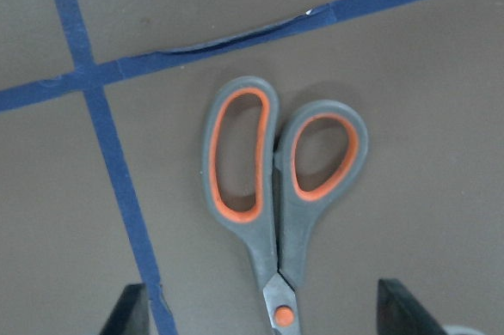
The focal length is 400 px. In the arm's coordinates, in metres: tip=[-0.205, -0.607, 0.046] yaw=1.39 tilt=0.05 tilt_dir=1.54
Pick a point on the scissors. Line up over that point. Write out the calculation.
Scissors: at (277, 253)
Spot straight below the gripper: (252, 260)
Error right in the picture ≈ 0.013 m
Error up in the picture ≈ 0.002 m
Picture right, in the arm's axes = (cos(yaw), sin(yaw)) = (cos(1.39), sin(1.39)) = (0.180, 0.984)
Picture up, in the arm's axes = (-sin(yaw), cos(yaw)) = (-0.984, 0.180)
Move = error right * picture right + error up * picture up = 0.013 * (0.180, 0.984) + 0.002 * (-0.984, 0.180) = (0.000, 0.013) m
Target = tip + move = (-0.205, -0.607) + (0.000, 0.013) = (-0.205, -0.594) m
Length of the move = sqrt(0.000^2 + 0.013^2) = 0.013 m
Lined up before moving (within 0.02 m)? 0.013 < 0.02, so yes
